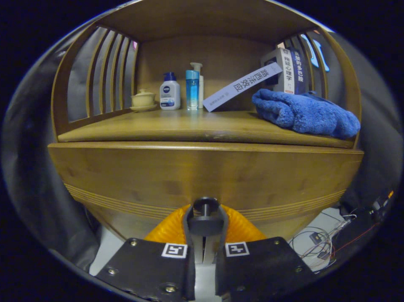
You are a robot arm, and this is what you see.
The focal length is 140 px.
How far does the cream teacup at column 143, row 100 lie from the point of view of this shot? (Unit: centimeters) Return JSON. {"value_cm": 35.5}
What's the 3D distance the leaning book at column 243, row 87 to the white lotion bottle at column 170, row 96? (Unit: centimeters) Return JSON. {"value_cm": 20.2}
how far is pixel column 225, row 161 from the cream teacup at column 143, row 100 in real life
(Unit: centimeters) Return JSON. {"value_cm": 35.7}
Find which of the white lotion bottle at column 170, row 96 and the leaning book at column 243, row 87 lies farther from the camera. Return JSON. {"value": "white lotion bottle"}
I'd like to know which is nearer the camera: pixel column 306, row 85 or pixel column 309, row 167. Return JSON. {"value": "pixel column 309, row 167"}
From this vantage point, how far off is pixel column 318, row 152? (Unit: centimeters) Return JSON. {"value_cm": 11.8}
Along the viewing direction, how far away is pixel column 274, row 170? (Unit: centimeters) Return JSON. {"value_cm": 12.3}
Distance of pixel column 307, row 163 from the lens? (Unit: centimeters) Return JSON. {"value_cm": 12.2}
